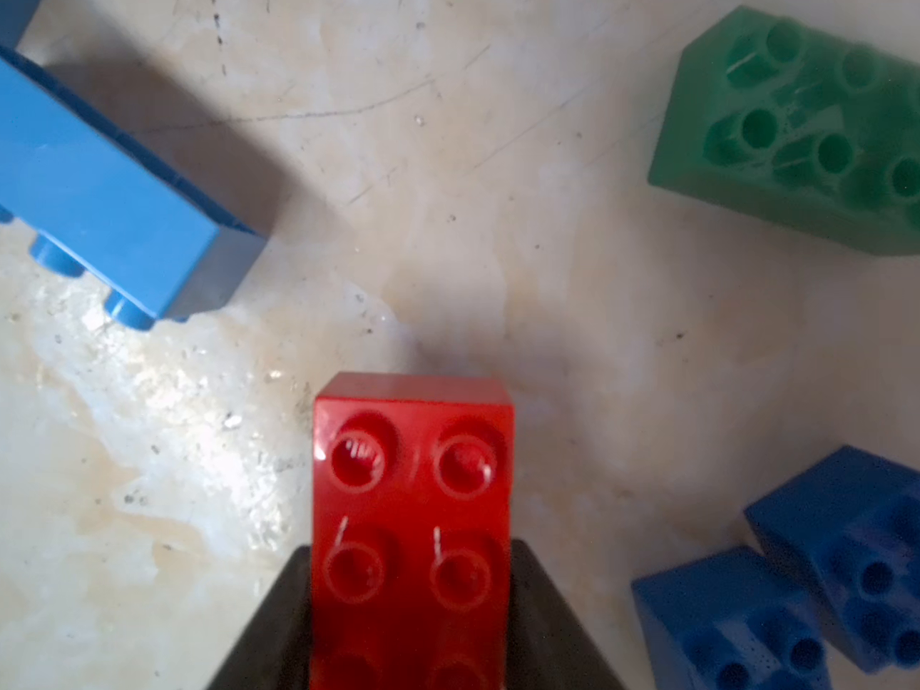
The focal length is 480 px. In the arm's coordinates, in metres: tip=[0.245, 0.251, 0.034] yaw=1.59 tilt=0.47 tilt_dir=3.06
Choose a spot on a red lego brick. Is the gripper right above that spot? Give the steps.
Red lego brick: pixel (411, 437)
Going straight down, the gripper lands at: (406, 584)
Error right in the picture ≈ 0.000 m
Error up in the picture ≈ 0.032 m
Picture right, in the arm's axes = (cos(yaw), sin(yaw)) = (cos(1.59), sin(1.59)) = (-0.019, 1.000)
Picture up, in the arm's axes = (-sin(yaw), cos(yaw)) = (-1.000, -0.019)
Move = error right × picture right + error up × picture up = 0.000 × (-0.019, 1.000) + 0.032 × (-1.000, -0.019) = (-0.032, -0.001) m
Target = tip + move = (0.245, 0.251) + (-0.032, -0.001) = (0.213, 0.250) m
Length of the move = √((-0.032)² + (-0.001)²) = 0.032 m
Lined up (within 0.02 m)? 0.032 ≥ 0.02, so no
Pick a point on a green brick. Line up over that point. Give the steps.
Green brick: pixel (816, 133)
Going straight down, the gripper lands at: (406, 584)
Error right in the picture ≈ 0.084 m
Error up in the picture ≈ 0.085 m
Picture right, in the arm's axes = (cos(yaw), sin(yaw)) = (cos(1.59), sin(1.59)) = (-0.019, 1.000)
Picture up, in the arm's axes = (-sin(yaw), cos(yaw)) = (-1.000, -0.019)
Move = error right × picture right + error up × picture up = 0.084 × (-0.019, 1.000) + 0.085 × (-1.000, -0.019) = (-0.087, 0.082) m
Target = tip + move = (0.245, 0.251) + (-0.087, 0.082) = (0.158, 0.333) m
Length of the move = √((-0.087)² + 0.082²) = 0.120 m
Lined up to begin with (within 0.02 m)? 0.120 ≥ 0.02, so no
